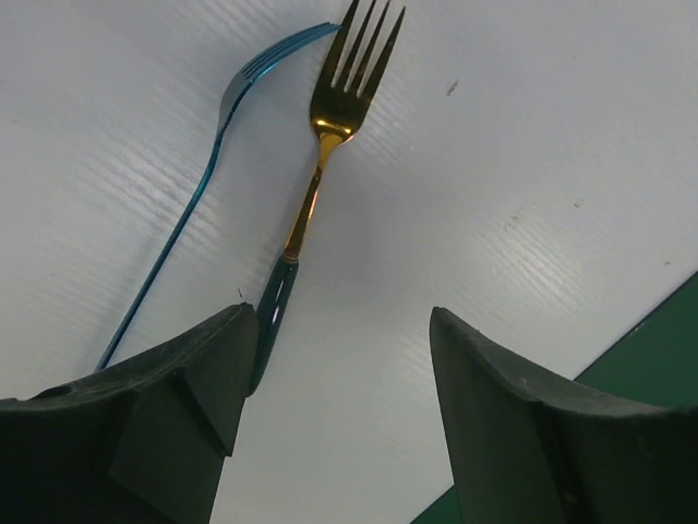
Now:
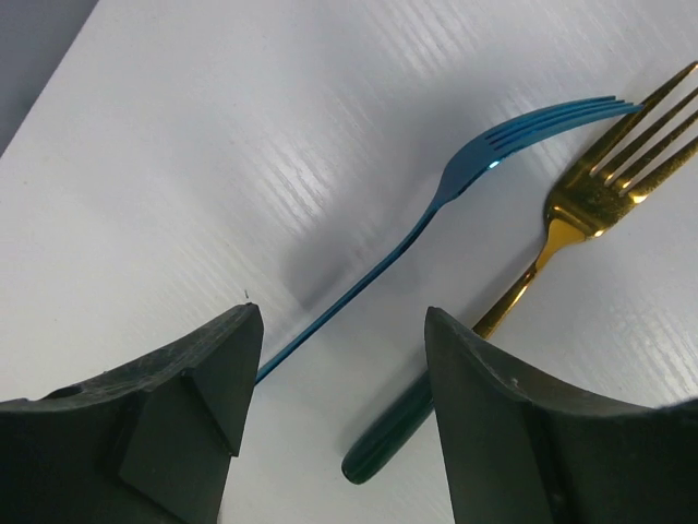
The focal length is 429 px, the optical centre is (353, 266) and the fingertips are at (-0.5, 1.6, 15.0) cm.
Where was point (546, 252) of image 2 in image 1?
[323, 157]
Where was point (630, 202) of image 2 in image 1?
[366, 102]
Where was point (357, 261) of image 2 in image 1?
[174, 203]
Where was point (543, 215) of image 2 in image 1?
[311, 128]
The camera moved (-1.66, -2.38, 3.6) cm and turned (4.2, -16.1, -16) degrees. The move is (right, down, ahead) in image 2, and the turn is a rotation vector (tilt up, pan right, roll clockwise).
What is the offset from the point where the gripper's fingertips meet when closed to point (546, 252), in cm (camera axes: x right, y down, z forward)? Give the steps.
In image 1: (323, 157)
Lens distortion: small
Without the rotation = (323, 157) rotated by (-4.2, 16.1, 16) degrees = (471, 200)
Parallax in x = 471 − 546 = -75 px
Pixels from centre = 471 − 353 = 118 px
Depth = (focal length × move right − pixels from centre × move ahead) / parallax = (429 × (-1.66) − 118 × 3.6) / (-75) = (-712.14 − 424.8) / (-75) = -1136.94 / (-75) = 15.2 cm
Right of the camera = (x − centre x) × depth / focal length = (546 − 353) × 15.2 / 429 = 6.8 cm
Down from the camera = (y − centre y) × depth / focal length = (252 − 266) × 15.2 / 429 = -0.5 cm
Offset = (right, down, depth) − fingertips = (6.8, -0.5, 15.2) − (-0.5, 1.6, 15.0) = (7.3, -2.1, 0.2) cm
Between the fingers? no
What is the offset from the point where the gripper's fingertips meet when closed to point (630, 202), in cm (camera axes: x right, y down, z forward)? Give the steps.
In image 1: (366, 102)
Lens distortion: small
Without the rotation = (366, 102) rotated by (-4.2, 16.1, 16) degrees = (531, 155)
Parallax in x = 531 − 630 = -99 px
Pixels from centre = 531 − 353 = 178 px
Depth = (focal length × move right − pixels from centre × move ahead) / parallax = (429 × (-1.66) − 178 × 3.6) / (-99) = (-712.14 − 640.8) / (-99) = -1352.94 / (-99) = 13.7 cm
Right of the camera = (x − centre x) × depth / focal length = (630 − 353) × 13.7 / 429 = 8.8 cm
Down from the camera = (y − centre y) × depth / focal length = (202 − 266) × 13.7 / 429 = -2.0 cm
Offset = (right, down, depth) − fingertips = (8.8, -2.0, 13.7) − (-0.5, 1.6, 15.0) = (9.3, -3.6, -1.3) cm
Between the fingers? no
